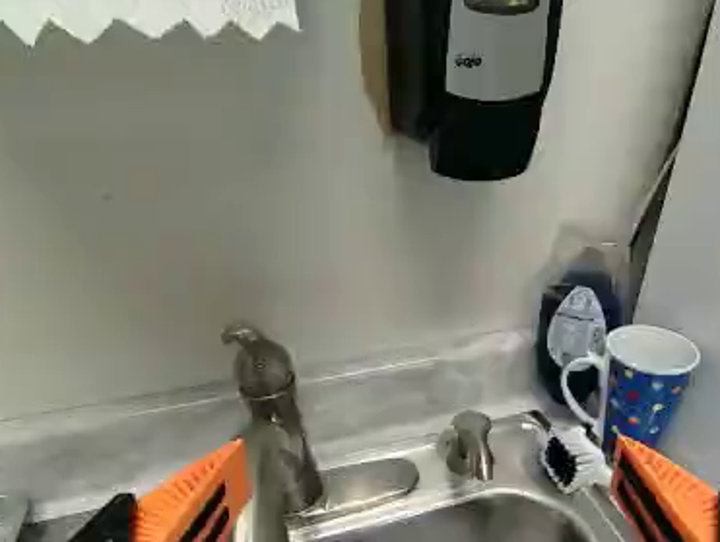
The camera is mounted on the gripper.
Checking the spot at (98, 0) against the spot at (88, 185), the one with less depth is the spot at (98, 0).
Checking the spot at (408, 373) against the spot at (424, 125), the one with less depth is the spot at (424, 125).
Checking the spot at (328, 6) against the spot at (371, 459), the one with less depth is the spot at (328, 6).
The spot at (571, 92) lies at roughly 459 mm from the camera.
